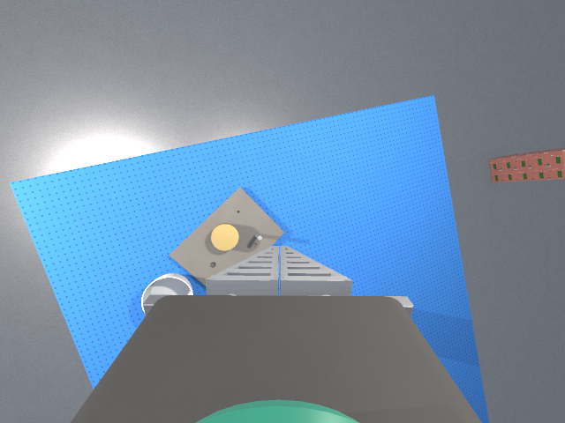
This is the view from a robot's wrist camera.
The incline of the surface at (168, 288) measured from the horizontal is 0 deg.
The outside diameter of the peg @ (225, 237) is 5.1cm.
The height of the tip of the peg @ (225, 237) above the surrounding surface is 2.1cm.
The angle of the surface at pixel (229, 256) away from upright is 90 deg.
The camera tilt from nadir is 16 deg.
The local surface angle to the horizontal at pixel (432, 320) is 0 deg.
